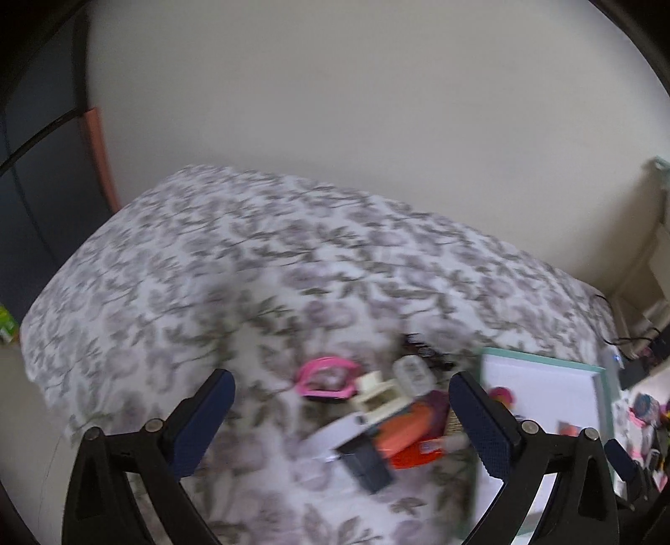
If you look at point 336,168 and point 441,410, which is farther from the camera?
point 336,168

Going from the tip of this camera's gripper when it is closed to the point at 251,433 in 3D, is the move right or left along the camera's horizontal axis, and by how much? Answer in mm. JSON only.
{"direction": "left", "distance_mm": 89}

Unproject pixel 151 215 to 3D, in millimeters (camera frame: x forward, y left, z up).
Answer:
(456, 432, 183)

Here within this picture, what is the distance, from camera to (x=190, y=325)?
11.64 inches

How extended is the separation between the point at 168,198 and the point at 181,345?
437mm

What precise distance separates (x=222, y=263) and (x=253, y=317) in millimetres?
122

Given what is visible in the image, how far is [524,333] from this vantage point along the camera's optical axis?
0.313 m

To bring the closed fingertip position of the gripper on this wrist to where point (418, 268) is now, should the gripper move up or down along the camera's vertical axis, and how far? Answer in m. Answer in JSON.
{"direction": "up", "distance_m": 0.076}

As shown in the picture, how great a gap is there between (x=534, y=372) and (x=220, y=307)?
0.449m

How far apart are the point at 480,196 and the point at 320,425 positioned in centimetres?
51.0

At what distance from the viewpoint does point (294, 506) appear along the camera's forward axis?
0.591 feet

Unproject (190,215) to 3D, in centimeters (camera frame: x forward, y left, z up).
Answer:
(45.4, 30.9, 16.6)

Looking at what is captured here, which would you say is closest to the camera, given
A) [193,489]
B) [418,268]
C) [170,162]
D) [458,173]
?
[193,489]

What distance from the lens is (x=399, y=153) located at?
46.5 centimetres

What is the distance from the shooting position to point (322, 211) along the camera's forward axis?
0.473m

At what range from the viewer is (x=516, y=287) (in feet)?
1.260

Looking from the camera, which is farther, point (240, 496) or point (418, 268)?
point (418, 268)

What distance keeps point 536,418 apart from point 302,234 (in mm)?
458

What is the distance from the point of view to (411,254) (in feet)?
1.348

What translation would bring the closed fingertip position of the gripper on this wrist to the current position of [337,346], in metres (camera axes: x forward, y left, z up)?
(0.169, 0.002, -0.025)

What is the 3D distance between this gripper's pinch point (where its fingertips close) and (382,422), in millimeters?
138

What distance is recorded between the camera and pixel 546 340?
30.9 centimetres

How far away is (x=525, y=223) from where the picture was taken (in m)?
0.445

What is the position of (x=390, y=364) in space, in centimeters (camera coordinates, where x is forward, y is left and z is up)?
(28.8, -5.9, -8.0)

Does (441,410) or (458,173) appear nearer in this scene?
(441,410)

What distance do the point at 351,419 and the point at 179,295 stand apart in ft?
0.953

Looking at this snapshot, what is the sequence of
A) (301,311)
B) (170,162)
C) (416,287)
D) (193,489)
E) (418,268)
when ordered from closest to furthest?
1. (193,489)
2. (301,311)
3. (416,287)
4. (418,268)
5. (170,162)
